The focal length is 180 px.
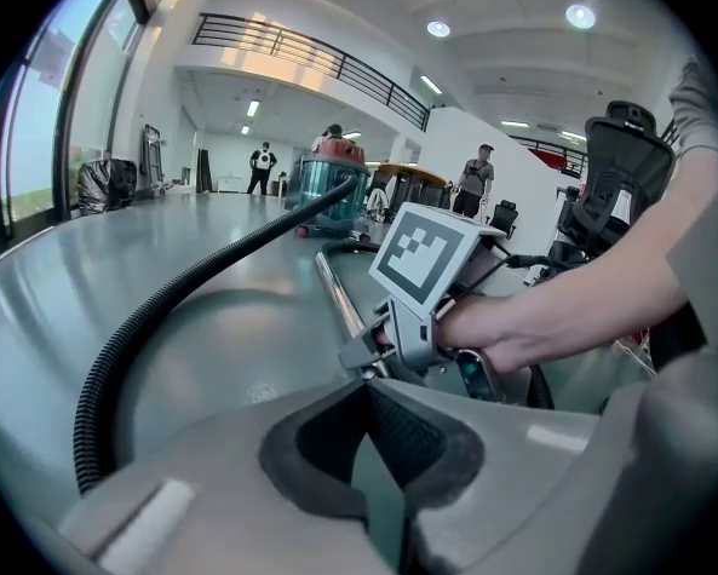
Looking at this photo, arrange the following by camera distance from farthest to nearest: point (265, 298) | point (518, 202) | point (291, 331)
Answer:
point (518, 202) > point (265, 298) > point (291, 331)

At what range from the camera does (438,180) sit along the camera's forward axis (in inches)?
83.74

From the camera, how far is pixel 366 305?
382mm

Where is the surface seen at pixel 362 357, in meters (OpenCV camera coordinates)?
(0.004, 0.074, 0.185)

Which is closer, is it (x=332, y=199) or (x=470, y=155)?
(x=332, y=199)

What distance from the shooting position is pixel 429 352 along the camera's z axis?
0.144m

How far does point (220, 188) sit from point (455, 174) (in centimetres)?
864.2

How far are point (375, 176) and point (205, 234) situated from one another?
4.318 metres

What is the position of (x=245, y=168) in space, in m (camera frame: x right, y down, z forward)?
(-4.789, -4.983, 6.184)

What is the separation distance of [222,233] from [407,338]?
2.608ft

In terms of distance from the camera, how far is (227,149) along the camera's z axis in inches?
213.16

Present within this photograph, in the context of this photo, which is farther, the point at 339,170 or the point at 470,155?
the point at 470,155

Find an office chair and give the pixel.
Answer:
(626,136)

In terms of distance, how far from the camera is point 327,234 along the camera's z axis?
883 millimetres

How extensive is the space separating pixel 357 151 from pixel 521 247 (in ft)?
14.192

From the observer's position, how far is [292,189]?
3.179 feet

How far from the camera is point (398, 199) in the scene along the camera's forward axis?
241.7 cm

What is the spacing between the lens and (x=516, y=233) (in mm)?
3173
